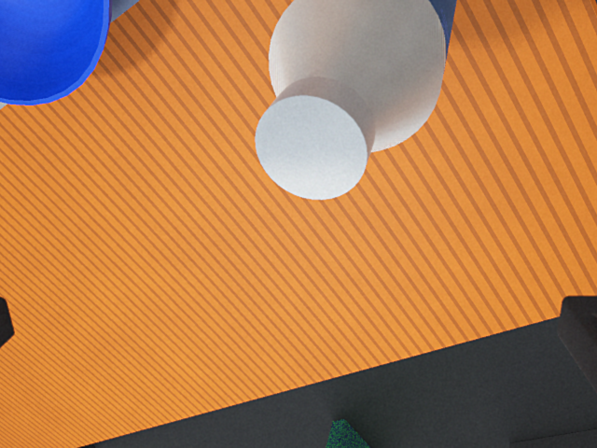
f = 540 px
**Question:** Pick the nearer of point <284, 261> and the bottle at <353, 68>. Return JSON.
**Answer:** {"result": "bottle at <353, 68>"}

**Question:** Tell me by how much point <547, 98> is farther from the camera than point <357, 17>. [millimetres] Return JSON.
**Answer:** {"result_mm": 137}

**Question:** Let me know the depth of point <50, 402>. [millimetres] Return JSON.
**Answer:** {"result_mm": 658}

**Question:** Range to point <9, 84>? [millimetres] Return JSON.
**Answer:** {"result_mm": 346}

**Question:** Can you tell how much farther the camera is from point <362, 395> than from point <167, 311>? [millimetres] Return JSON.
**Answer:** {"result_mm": 1151}

